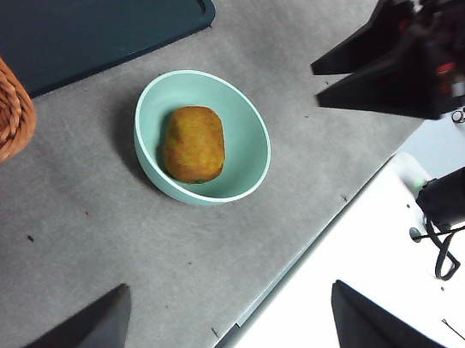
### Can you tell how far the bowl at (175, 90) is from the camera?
34.8 centimetres

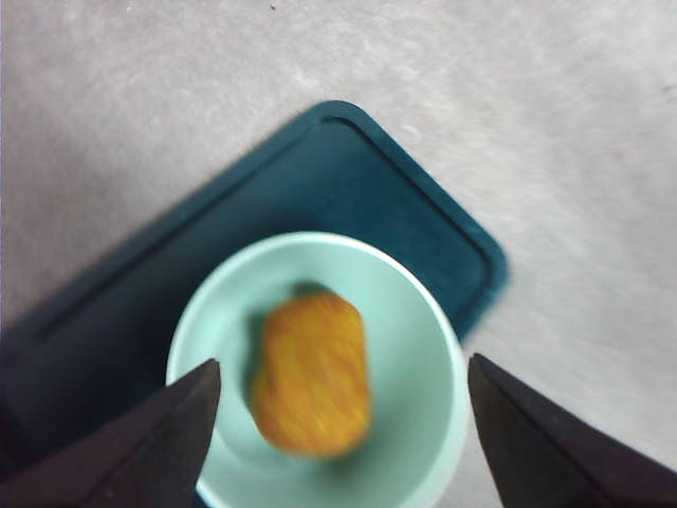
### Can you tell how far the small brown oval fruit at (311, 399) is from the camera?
20.3 centimetres

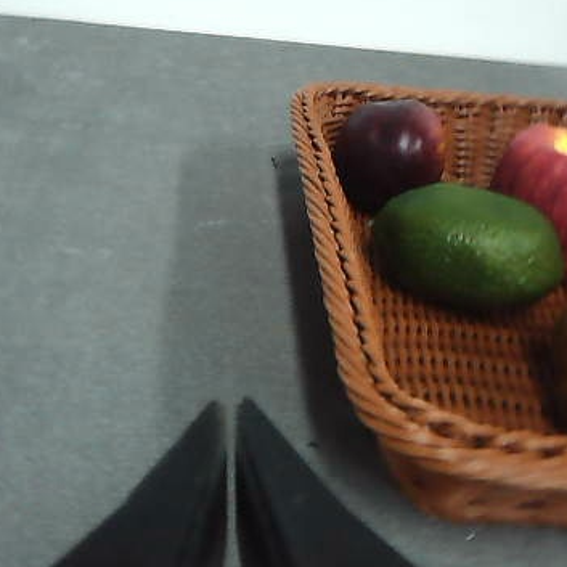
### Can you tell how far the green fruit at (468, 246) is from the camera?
31.8 centimetres

